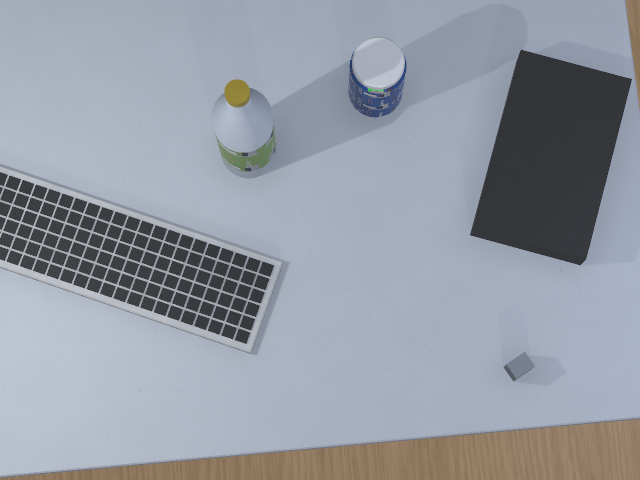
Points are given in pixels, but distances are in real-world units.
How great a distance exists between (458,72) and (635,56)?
31.20 inches

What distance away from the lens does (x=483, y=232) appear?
7.195 feet

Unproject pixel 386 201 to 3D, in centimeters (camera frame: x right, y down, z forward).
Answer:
(9.0, -5.2, 224.5)

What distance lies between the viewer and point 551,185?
7.197ft

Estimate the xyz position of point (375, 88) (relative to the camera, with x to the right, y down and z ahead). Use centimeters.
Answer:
(7.1, -19.4, 212.9)

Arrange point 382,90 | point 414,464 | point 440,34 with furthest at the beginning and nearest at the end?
point 414,464, point 440,34, point 382,90

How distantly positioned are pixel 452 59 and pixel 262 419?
1.822 feet

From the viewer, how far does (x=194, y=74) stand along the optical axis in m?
2.278

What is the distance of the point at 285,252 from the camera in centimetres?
223.3

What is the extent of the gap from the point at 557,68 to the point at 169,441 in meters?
0.715

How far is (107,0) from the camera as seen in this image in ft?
7.539

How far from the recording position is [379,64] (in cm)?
212.7

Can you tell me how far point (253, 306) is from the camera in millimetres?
2202

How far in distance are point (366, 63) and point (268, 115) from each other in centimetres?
15.6

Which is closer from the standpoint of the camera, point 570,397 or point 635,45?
point 570,397

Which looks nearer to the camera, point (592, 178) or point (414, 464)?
point (592, 178)

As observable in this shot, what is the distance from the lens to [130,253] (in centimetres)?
221.6
